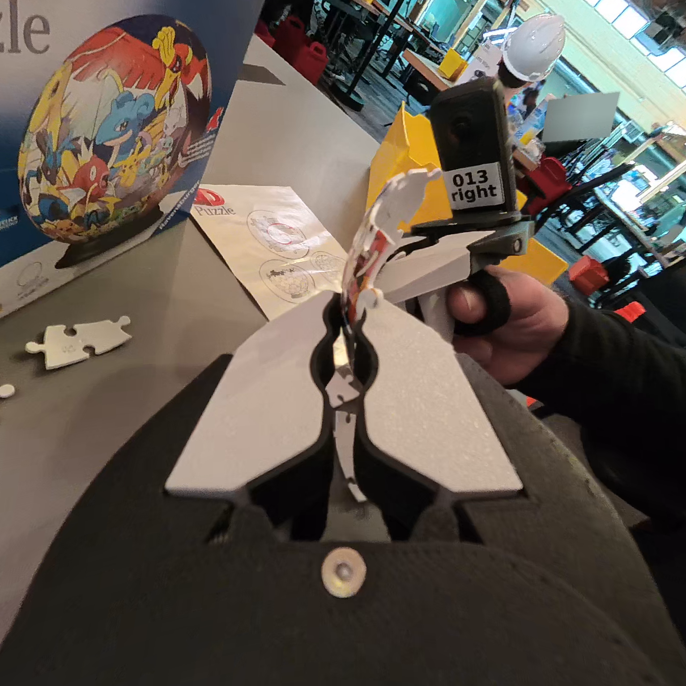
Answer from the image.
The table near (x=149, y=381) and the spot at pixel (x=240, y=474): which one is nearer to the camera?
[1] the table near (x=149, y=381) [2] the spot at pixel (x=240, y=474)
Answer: 2
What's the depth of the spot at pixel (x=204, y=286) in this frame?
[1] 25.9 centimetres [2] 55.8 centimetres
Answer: 1
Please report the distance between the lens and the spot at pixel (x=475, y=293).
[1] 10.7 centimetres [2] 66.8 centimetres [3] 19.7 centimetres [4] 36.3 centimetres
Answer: 3
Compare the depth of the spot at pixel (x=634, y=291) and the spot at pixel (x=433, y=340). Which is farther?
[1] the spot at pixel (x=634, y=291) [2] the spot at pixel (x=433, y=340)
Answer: 1
